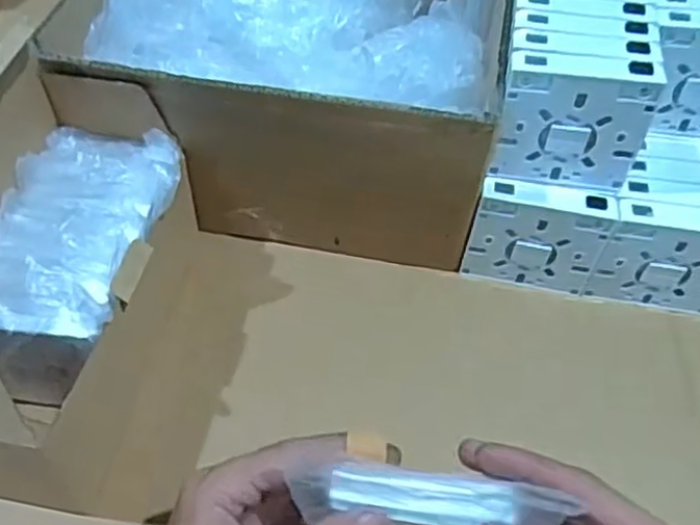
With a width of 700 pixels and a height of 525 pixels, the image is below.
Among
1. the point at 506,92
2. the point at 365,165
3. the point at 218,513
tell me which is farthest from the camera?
the point at 365,165

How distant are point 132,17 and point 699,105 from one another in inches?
15.56

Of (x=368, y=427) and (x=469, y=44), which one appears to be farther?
(x=469, y=44)

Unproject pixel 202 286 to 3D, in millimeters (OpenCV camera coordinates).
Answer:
(-106, 17, 494)

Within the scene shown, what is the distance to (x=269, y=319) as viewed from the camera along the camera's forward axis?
1.604 ft

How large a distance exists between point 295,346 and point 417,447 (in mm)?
104

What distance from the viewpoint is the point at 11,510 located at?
1.352ft

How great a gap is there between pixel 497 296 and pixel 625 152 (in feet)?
0.434

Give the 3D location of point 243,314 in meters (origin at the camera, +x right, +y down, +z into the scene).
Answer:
(-0.075, 0.036, 0.488)

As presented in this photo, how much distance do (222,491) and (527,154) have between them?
0.276m

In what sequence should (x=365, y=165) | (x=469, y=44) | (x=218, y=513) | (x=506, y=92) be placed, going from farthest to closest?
(x=469, y=44) > (x=365, y=165) > (x=506, y=92) > (x=218, y=513)

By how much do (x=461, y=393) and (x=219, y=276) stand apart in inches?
7.36

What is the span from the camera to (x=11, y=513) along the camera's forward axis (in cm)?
41.2

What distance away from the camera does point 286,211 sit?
0.508 m

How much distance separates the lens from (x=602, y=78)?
0.403 metres

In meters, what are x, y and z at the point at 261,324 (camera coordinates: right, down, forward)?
(-0.062, 0.043, 0.486)

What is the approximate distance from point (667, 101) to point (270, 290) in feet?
0.996

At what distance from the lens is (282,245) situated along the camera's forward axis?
535 mm

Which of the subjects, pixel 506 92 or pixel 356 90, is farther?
pixel 356 90

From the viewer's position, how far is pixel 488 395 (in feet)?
1.500

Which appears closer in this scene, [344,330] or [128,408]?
[128,408]

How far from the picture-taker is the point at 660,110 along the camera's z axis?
0.488 m

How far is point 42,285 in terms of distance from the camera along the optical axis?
1.228 feet
